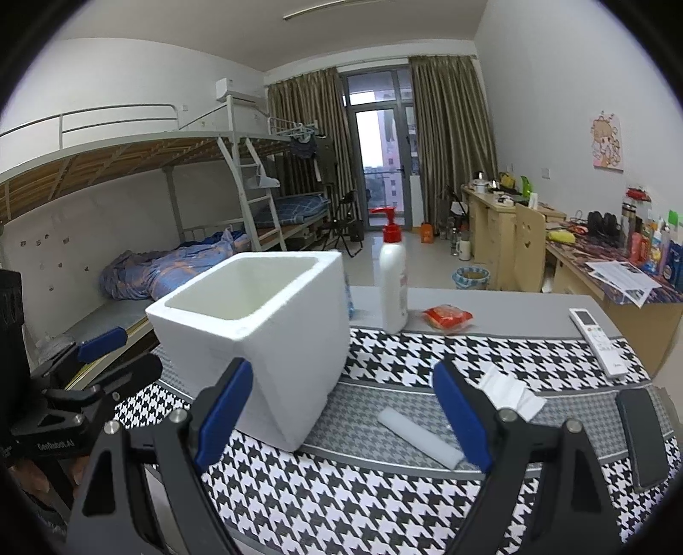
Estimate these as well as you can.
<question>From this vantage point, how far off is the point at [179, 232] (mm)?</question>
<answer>2326 mm.</answer>
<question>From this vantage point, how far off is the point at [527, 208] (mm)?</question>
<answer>888 mm.</answer>
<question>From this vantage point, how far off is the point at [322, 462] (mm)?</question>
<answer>229 mm.</answer>
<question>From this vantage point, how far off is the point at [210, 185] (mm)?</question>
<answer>2696 mm.</answer>
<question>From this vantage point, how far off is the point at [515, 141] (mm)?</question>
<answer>2031 mm.</answer>
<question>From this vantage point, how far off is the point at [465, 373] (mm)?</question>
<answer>314 mm.</answer>
